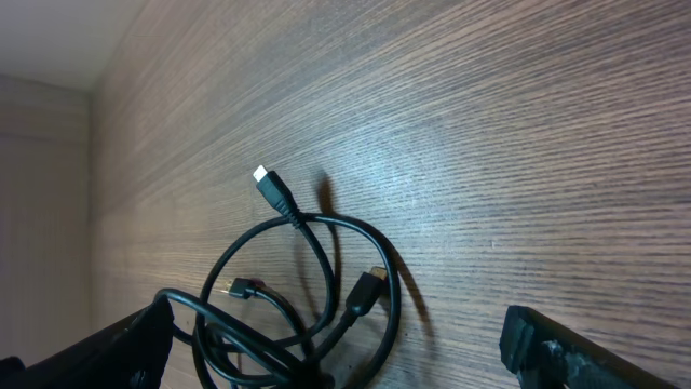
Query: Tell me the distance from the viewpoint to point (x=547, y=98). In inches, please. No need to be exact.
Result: 5 inches
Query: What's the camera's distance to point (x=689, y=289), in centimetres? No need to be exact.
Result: 11 centimetres
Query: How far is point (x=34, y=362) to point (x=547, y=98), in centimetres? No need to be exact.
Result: 88 centimetres
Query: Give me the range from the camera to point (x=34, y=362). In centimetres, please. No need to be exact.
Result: 63 centimetres
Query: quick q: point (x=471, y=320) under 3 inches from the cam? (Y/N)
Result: N
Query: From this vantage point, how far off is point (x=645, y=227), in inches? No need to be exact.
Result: 5 inches
